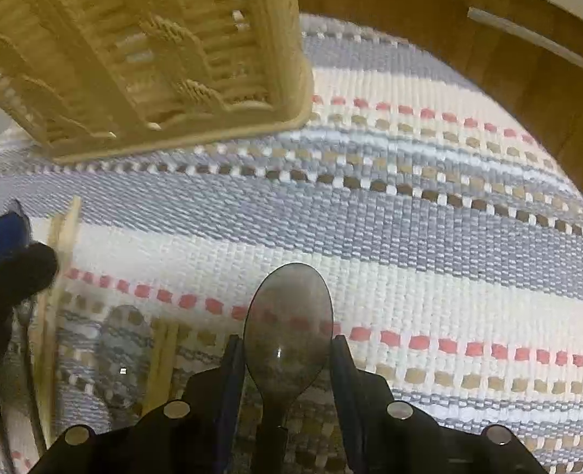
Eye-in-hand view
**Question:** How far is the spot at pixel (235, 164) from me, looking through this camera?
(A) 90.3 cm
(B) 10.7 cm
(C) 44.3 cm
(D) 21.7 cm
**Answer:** (D)

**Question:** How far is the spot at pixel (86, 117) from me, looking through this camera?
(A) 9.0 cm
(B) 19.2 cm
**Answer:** (B)

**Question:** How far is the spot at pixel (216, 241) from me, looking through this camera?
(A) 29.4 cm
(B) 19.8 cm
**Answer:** (B)

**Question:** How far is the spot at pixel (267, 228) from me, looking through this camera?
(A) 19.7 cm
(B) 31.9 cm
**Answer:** (A)

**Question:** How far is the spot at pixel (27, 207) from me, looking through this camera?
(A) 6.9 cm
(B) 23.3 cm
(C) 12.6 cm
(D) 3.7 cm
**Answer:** (B)

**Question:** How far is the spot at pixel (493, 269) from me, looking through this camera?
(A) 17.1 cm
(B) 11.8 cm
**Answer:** (A)

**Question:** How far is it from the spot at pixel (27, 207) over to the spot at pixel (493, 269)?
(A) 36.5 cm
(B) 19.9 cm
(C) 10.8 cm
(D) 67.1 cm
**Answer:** (A)

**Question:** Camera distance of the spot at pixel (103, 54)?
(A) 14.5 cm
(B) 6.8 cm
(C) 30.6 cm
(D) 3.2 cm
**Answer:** (A)

